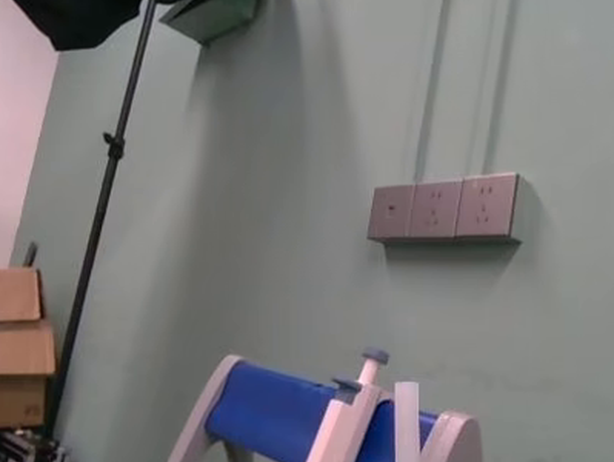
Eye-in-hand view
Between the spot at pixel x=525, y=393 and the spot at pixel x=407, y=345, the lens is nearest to the spot at pixel x=525, y=393.
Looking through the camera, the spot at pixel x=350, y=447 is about 0.389 m away.
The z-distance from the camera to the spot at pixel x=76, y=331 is 1.178 m.
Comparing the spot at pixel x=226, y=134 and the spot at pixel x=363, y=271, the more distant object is the spot at pixel x=226, y=134.
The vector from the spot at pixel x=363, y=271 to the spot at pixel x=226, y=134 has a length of 0.626 m.
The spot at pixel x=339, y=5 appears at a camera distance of 1.282 m.
